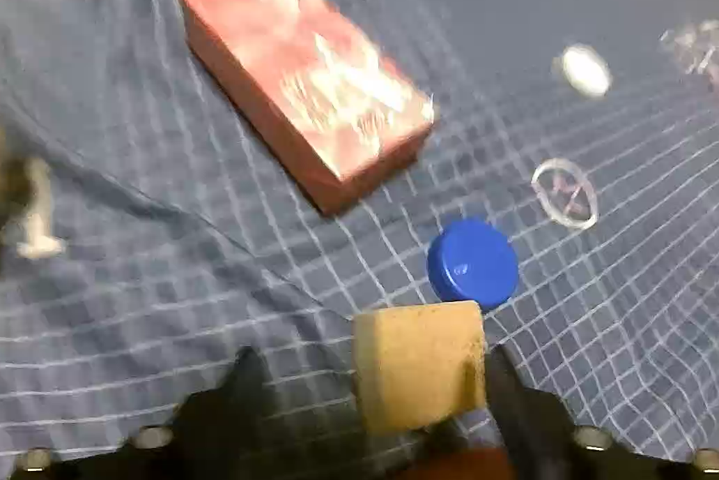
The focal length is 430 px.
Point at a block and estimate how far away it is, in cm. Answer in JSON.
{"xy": [419, 368], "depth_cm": 15.5}
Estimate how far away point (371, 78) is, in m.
0.190
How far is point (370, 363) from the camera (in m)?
0.156
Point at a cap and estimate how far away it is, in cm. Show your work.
Pixel: (472, 264)
Endpoints: (427, 250), (518, 274)
Apparent span = √((518 - 427)² + (274 - 250)²) = 94 px
Actual span ≈ 4.5 cm
Distance = focal length · actual span / apparent span = 430 · 4.5 / 94 = 20.6 cm
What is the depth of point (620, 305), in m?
0.211
